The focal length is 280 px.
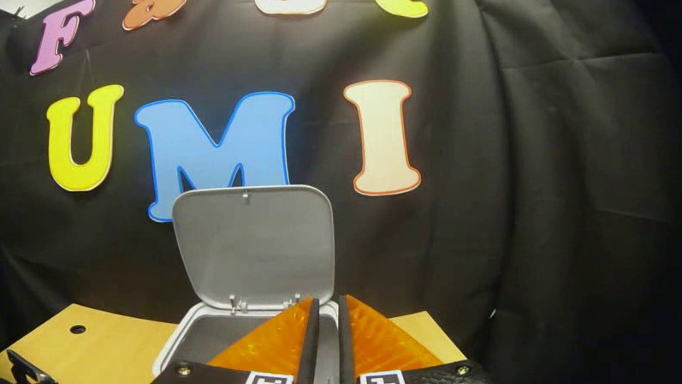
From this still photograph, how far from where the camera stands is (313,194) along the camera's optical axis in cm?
31.3

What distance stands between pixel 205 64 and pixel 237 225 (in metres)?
0.469

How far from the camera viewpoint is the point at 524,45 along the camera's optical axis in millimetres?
581

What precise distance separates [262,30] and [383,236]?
2.145 feet

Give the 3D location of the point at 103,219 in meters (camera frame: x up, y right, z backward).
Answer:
(-0.086, -0.594, -0.495)

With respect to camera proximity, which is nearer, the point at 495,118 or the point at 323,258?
the point at 323,258

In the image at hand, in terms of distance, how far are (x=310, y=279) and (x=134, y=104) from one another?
0.592 meters

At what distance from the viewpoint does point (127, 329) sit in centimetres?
48.0

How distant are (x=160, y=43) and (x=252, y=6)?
0.855 ft

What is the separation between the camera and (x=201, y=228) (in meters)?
0.299

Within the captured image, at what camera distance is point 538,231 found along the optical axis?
1.992ft

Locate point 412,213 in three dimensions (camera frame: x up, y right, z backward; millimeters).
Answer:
(-64, 182, -684)

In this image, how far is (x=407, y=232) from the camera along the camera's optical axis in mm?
686

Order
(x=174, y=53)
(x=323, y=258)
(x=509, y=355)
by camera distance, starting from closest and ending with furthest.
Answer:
(x=323, y=258) → (x=174, y=53) → (x=509, y=355)

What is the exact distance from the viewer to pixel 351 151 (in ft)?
2.083

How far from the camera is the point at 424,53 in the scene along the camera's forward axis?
2.184 feet

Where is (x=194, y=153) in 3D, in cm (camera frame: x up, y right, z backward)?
(9.3, -31.2, -52.2)

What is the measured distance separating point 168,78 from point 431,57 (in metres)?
0.701

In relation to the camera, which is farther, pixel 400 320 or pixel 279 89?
pixel 400 320

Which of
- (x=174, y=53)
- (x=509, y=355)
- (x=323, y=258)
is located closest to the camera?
(x=323, y=258)

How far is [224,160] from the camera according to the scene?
540 millimetres

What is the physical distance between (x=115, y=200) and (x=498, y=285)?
3.642 feet

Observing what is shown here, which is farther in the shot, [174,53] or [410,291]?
[410,291]
